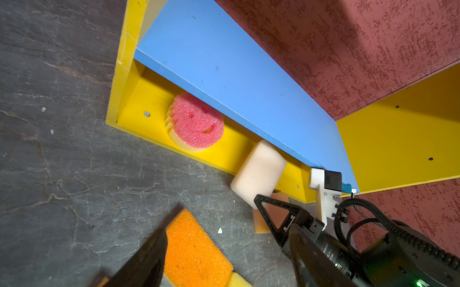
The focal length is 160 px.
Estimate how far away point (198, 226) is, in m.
0.24
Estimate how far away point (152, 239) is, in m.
0.08
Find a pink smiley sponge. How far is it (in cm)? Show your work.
Location: (194, 121)
Edges: (168, 110), (217, 141)
Size in the image = √((217 − 168)² + (141 − 110)²) = 58 px
Real size ≈ 9.5 cm
Depth = focal length × real size ÷ size in the image = 160 × 9.5 ÷ 58 = 26.2 cm
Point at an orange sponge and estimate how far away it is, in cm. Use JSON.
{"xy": [197, 265], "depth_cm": 21.8}
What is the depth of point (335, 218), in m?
0.26
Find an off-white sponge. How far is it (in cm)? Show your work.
Location: (257, 176)
Edges: (242, 164), (276, 185)
Size in the image = √((276 − 242)² + (185 − 164)²) = 40 px
Real size ≈ 7.7 cm
Depth = focal length × real size ÷ size in the image = 160 × 7.7 ÷ 40 = 30.8 cm
